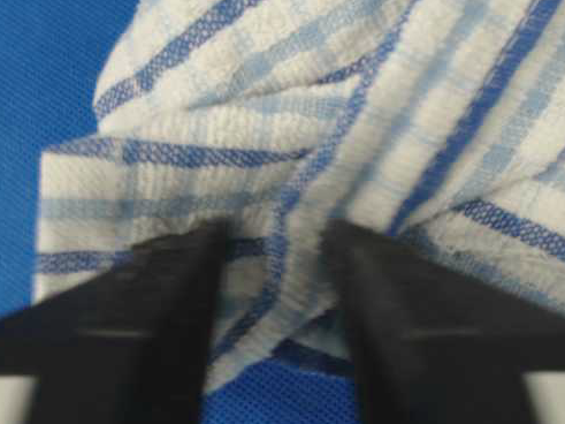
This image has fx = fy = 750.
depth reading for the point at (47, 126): 185 mm
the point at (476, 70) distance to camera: 158 mm
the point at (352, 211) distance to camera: 165 mm
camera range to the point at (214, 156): 162 mm
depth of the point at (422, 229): 169 mm
